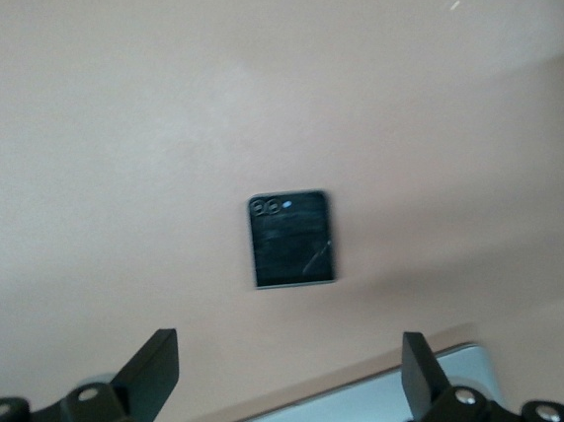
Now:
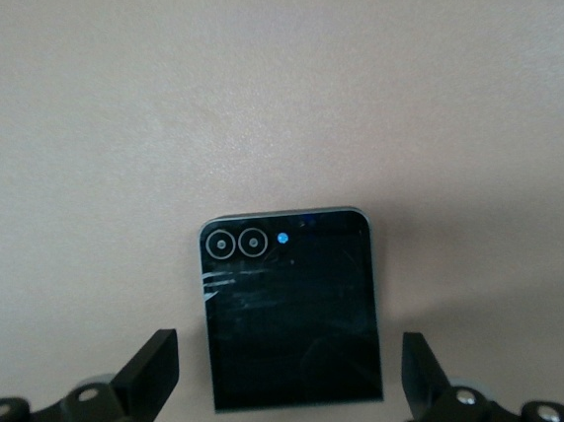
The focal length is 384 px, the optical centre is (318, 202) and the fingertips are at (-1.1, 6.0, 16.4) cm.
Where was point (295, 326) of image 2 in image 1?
[294, 247]
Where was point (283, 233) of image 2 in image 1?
[287, 201]
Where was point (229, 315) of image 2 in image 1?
[262, 241]
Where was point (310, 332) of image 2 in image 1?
[301, 249]
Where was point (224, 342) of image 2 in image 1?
[260, 254]
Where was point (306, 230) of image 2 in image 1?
[298, 200]
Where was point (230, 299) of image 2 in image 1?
[262, 234]
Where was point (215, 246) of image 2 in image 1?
[254, 208]
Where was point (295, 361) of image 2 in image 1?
[294, 264]
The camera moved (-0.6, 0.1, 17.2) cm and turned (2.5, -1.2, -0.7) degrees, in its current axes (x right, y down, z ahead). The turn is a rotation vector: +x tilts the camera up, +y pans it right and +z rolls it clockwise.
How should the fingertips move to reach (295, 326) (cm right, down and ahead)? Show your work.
Same point in image 1: (294, 247)
Lens distortion: small
Corrected for the turn = (294, 247) rotated by (-2.5, 1.2, 0.7) degrees = (301, 264)
Shift in y = 264 - 326 = -62 px
Pixels from centre = 264 - 202 = 62 px
Depth = (focal length · move down - pixels from centre · move ahead) / shift = (384 · 0.1 - 62 · 17.2) / (-62) = (38.4 - 1066.4) / (-62) = -1028 / (-62) = 16.6 cm
Right of the camera = (x - centre x) · depth / focal length = (295 - 318) · 16.6 / 384 = -1.0 cm
Down from the camera = (y - centre y) · depth / focal length = (326 - 202) · 16.6 / 384 = 5.4 cm
From the fingertips = (right, down, depth) - fingertips = (-1.0, 5.4, 16.6) - (-1.1, 6.0, 16.4) = (0.1, -0.6, 0.2) cm
If I closed now, would that point be between the fingertips? yes
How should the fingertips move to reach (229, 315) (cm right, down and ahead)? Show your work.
Same point in image 1: (262, 241)
Lens distortion: small
Corrected for the turn = (262, 241) rotated by (-2.5, 1.2, 0.7) degrees = (269, 257)
Shift in y = 257 - 315 = -58 px
Pixels from centre = 257 - 202 = 55 px
Depth = (focal length · move down - pixels from centre · move ahead) / shift = (384 · 0.1 - 55 · 17.2) / (-58) = (38.4 - 946) / (-58) = -907.6 / (-58) = 15.6 cm
Right of the camera = (x - centre x) · depth / focal length = (229 - 318) · 15.6 / 384 = -3.6 cm
Down from the camera = (y - centre y) · depth / focal length = (315 - 202) · 15.6 / 384 = 4.6 cm
From the fingertips = (right, down, depth) - fingertips = (-3.6, 4.6, 15.6) - (-1.1, 6.0, 16.4) = (-2.5, -1.4, -0.8) cm
If I closed now, would that point be between the fingertips? maybe
